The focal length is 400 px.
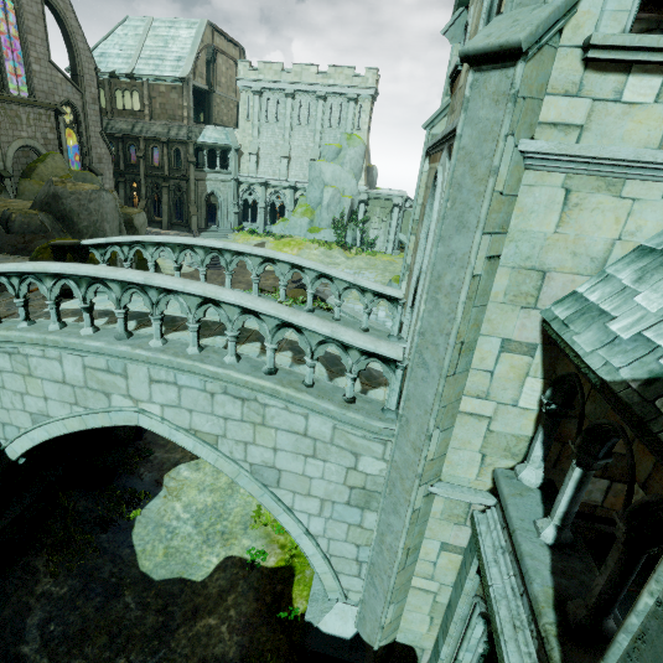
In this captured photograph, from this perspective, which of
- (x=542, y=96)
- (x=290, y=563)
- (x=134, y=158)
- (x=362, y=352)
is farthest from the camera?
(x=134, y=158)

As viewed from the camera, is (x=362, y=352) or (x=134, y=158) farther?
(x=134, y=158)

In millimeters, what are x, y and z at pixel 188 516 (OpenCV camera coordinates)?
(-4270, 5483, 11747)

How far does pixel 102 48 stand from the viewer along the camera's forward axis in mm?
38699

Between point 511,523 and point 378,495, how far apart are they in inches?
92.7

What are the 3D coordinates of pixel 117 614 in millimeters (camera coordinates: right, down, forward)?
(-5007, 6561, 9144)

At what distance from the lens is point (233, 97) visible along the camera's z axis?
154 ft

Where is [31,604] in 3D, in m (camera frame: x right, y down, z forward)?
(-6.75, 6.11, 8.71)

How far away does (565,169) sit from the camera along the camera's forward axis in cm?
439

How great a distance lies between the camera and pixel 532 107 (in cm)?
413

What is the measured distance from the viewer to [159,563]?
409 inches

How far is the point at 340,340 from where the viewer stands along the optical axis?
5.96 metres

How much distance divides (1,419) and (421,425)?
27.0 feet

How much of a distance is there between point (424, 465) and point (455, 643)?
3.65 m

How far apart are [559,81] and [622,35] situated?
0.55 meters

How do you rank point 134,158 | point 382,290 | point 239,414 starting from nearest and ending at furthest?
point 239,414, point 382,290, point 134,158

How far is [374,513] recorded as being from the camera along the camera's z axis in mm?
7023

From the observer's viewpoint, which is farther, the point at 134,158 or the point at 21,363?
the point at 134,158

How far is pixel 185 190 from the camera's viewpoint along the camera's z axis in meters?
39.9

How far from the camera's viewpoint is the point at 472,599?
638 cm

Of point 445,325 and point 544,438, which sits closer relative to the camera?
point 445,325

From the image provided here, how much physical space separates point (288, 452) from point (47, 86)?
116 feet

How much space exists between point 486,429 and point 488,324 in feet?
5.23
